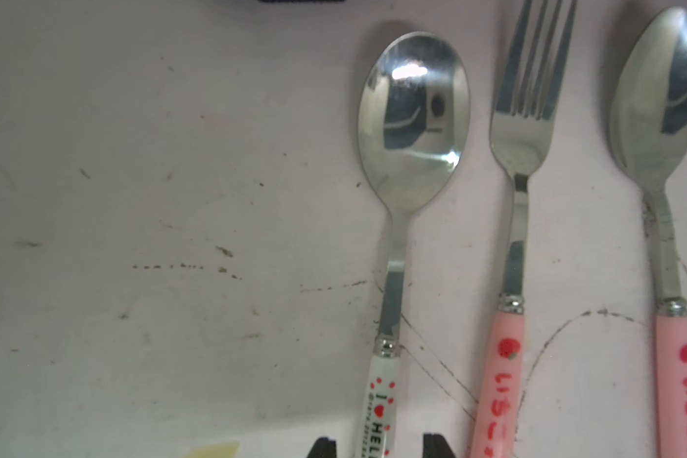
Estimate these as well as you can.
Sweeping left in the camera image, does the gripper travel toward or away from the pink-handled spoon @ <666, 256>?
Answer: away from
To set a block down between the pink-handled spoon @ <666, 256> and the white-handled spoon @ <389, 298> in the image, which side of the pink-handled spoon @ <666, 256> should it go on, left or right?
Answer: left
